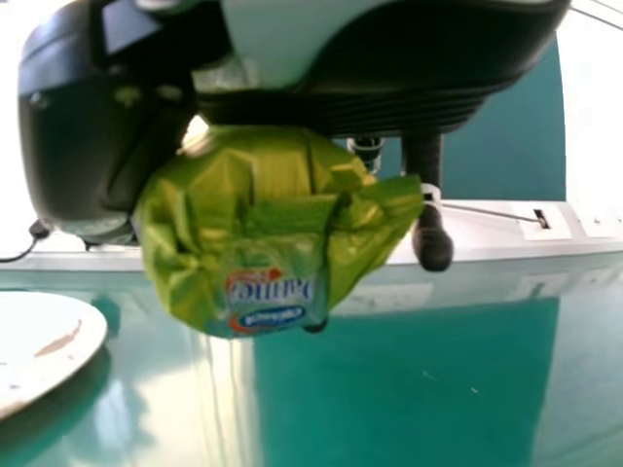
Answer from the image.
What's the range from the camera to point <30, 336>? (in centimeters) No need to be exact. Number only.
23
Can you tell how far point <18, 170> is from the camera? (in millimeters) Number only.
545
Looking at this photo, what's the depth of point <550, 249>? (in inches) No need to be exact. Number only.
23
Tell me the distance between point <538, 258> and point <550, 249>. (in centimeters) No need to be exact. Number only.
4
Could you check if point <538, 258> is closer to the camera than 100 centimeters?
Yes.
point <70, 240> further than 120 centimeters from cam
No.
